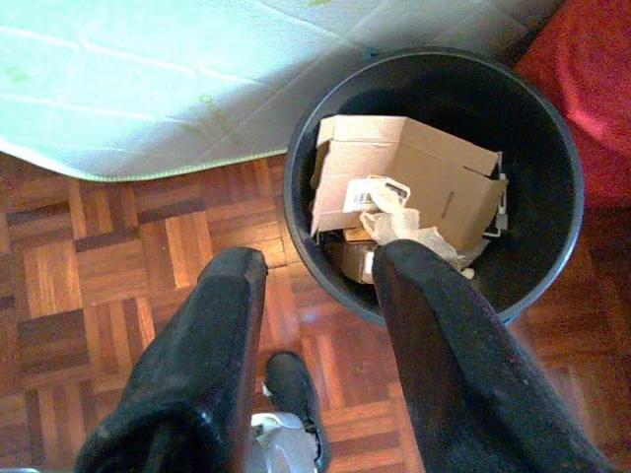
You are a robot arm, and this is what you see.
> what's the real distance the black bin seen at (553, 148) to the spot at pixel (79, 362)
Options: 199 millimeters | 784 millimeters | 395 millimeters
784 millimeters
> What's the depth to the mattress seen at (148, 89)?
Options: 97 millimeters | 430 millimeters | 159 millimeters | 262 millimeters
430 millimeters
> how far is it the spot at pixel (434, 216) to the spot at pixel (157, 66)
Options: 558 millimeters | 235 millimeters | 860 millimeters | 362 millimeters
362 millimeters
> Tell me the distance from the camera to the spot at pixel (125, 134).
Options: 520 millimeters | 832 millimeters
520 millimeters
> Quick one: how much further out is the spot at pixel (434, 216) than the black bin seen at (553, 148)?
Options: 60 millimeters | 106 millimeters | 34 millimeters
106 millimeters
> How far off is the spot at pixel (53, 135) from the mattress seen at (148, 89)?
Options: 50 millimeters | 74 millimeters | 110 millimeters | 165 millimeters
165 millimeters
